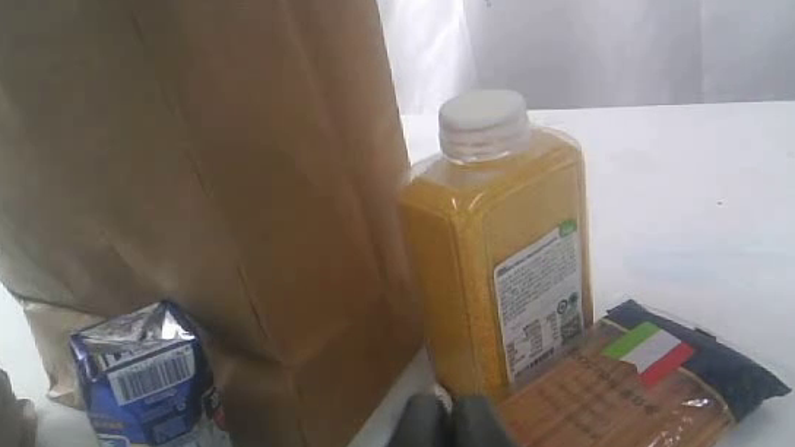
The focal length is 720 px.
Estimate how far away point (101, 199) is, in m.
0.33
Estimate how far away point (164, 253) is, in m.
0.33
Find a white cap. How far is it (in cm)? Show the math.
Pixel: (482, 123)
Edge pixels: (441, 128), (528, 122)
Apparent size = √((528 - 441)² + (128 - 122)²) = 87 px
Real size ≈ 4.0 cm
Depth = focal length · real size / apparent size = 720 · 4.0 / 87 = 33.1 cm
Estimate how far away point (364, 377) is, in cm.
37.5
